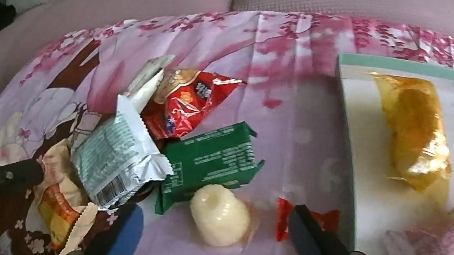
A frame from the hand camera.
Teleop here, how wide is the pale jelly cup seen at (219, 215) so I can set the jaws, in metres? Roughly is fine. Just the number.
0.03
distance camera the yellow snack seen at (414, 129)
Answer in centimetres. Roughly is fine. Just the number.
13
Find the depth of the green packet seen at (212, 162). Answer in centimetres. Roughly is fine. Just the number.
17
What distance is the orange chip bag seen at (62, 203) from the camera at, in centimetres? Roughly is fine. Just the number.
16
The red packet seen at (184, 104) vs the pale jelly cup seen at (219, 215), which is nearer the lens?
pale jelly cup
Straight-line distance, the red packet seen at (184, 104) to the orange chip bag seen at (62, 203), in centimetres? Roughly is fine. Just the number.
12
